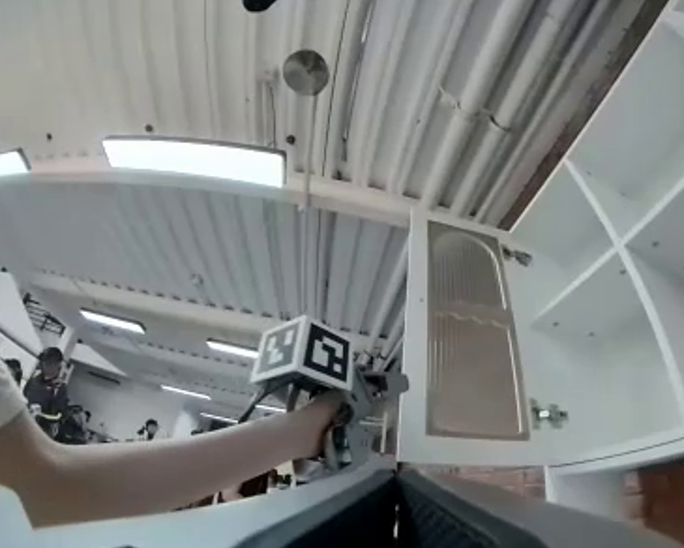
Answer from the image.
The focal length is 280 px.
<question>Need the closer of point (501, 222) and point (542, 485) to the camera.
[A] point (501, 222) [B] point (542, 485)</question>
<answer>[B]</answer>
<question>Does the camera see point (548, 451) from a shorter distance than point (386, 115)?
[A] Yes [B] No</question>
<answer>[A]</answer>
<question>Taking point (606, 334) as the reference, how far behind it is point (579, 241) in depth?
[A] 37 cm [B] 8 cm [C] 17 cm [D] 4 cm</question>
<answer>[C]</answer>
